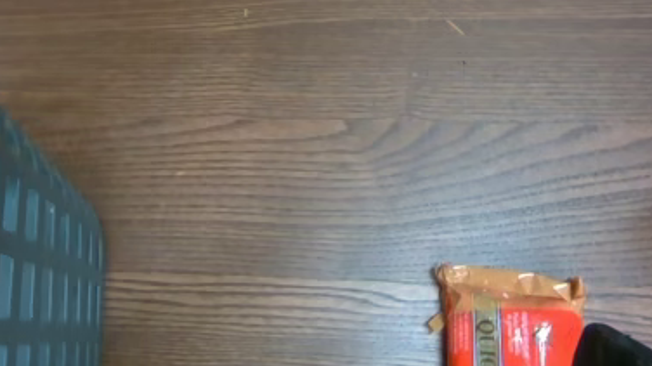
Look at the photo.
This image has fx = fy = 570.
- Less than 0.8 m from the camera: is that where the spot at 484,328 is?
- Yes.
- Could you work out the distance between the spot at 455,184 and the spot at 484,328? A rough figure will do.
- 0.11 m.
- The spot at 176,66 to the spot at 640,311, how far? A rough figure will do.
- 0.39 m.
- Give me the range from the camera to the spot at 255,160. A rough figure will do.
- 0.43 m.
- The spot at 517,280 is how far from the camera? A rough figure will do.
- 0.39 m.
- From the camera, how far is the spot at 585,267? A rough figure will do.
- 0.42 m.
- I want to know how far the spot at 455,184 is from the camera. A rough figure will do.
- 0.43 m.
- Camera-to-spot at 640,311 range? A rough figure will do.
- 0.41 m.
